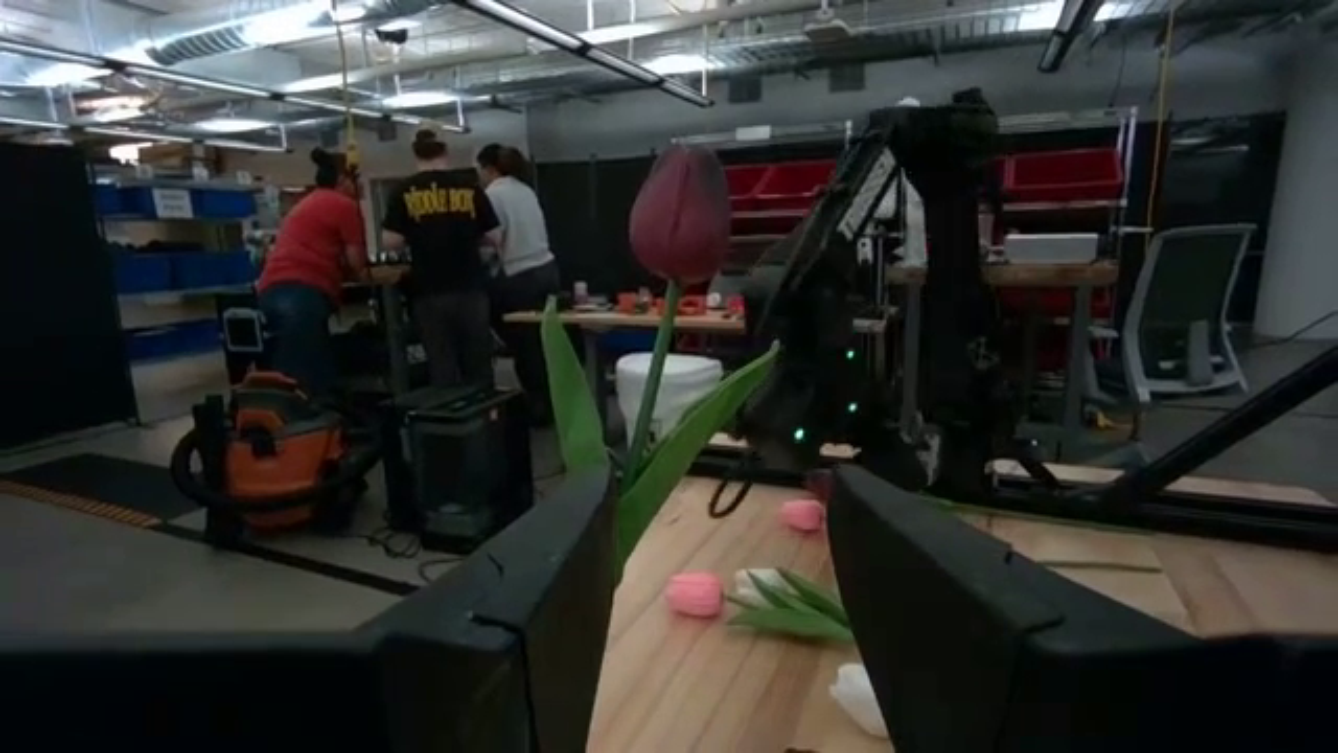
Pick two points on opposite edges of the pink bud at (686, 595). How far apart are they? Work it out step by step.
Actual span ≈ 4.6 cm
Edge pixels: (665, 595), (722, 595)
Span in pixels = 722 − 665 = 57 px
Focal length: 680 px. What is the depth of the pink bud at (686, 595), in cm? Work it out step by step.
Distance = focal length × actual span ÷ span in pixels = 680 × 4.6 ÷ 57 = 54.9 cm
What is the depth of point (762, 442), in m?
0.54
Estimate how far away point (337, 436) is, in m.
2.71
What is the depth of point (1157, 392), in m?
2.77
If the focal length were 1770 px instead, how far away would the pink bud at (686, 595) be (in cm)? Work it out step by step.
Distance = focal length × actual span ÷ span in pixels = 1770 × 4.6 ÷ 57 = 142.8 cm
